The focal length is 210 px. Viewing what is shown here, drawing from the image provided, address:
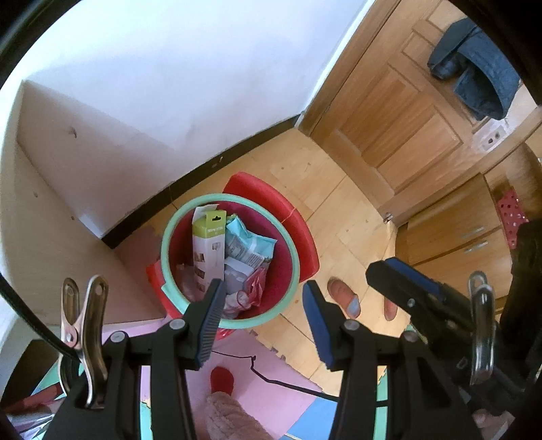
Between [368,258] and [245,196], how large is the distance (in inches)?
37.89

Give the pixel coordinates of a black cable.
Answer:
[303,389]

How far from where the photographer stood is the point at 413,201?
1043mm

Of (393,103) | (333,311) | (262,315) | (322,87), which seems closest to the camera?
(333,311)

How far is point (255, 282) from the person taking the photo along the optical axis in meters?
0.432

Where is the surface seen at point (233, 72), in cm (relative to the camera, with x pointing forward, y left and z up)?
(52.9, 9.9, 50.3)

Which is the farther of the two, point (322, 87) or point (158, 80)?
point (322, 87)

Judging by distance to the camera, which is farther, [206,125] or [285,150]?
[285,150]

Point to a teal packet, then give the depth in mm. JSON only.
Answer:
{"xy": [248, 243], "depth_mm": 419}

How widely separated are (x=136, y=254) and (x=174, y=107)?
56.9cm

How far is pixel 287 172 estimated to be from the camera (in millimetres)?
1159

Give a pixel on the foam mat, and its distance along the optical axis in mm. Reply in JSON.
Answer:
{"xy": [244, 355], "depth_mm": 739}

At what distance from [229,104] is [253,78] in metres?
0.135

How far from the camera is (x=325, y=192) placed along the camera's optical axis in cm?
119.9

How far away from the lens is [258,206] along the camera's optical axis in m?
0.431

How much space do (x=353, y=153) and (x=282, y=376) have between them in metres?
1.303

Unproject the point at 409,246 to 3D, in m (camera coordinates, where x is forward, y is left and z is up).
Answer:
(1.095, -0.927, -0.110)

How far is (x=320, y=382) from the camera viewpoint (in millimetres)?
790

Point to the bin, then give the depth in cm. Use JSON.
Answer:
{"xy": [231, 264], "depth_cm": 43.8}

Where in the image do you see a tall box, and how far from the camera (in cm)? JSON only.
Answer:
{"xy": [208, 243], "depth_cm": 38.9}

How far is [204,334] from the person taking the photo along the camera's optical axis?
0.249 ft

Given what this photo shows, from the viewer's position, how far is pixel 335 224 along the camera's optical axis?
3.725ft
